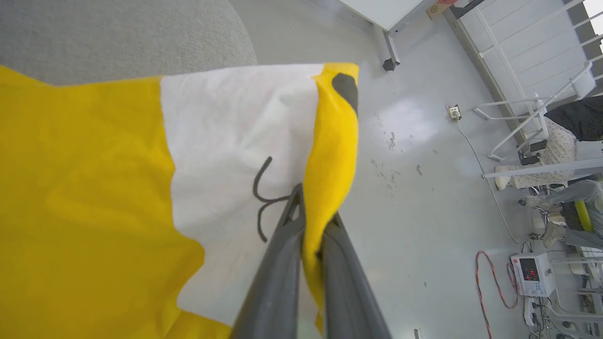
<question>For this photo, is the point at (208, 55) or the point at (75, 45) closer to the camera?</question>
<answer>point at (75, 45)</answer>
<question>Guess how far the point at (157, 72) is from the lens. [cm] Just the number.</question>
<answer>18.7</answer>
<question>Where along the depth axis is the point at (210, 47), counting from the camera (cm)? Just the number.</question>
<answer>23.3</answer>
